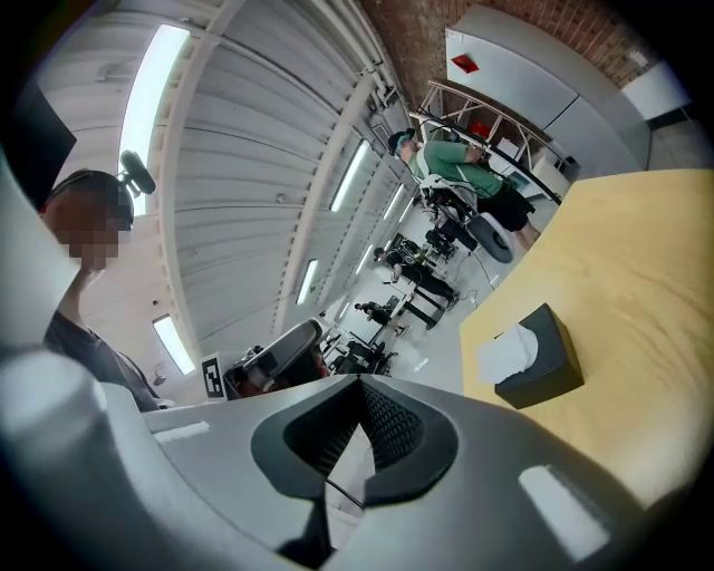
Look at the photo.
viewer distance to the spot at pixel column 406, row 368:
2.7 m
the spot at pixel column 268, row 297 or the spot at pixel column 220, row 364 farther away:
the spot at pixel column 268, row 297
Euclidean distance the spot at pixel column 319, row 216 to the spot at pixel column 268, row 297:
1.8 m
